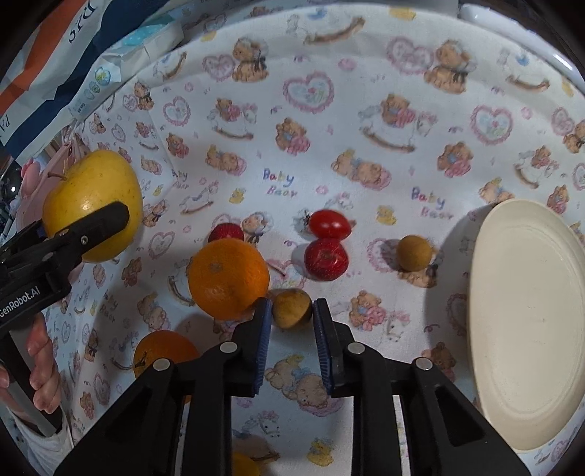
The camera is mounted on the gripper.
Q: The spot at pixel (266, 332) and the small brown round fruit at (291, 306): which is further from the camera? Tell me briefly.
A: The more distant is the small brown round fruit at (291, 306).
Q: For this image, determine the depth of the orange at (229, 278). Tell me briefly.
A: Estimated at 11.6 cm.
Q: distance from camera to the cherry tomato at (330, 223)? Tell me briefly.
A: It's about 14.4 cm away.
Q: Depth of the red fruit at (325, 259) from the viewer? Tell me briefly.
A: Roughly 13.2 cm from the viewpoint.
